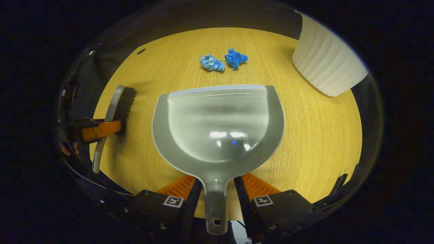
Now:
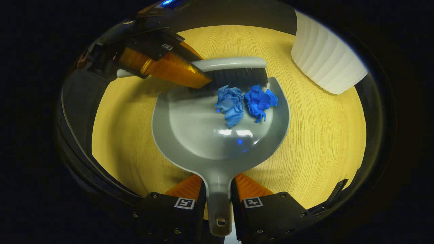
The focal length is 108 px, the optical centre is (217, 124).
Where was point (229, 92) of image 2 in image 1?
moved
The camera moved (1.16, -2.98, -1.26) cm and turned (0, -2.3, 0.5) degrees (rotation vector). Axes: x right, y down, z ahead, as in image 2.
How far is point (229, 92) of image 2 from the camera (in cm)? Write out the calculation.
In image 1: it moved, so can't triangulate
Depth ≈ 16.0 cm
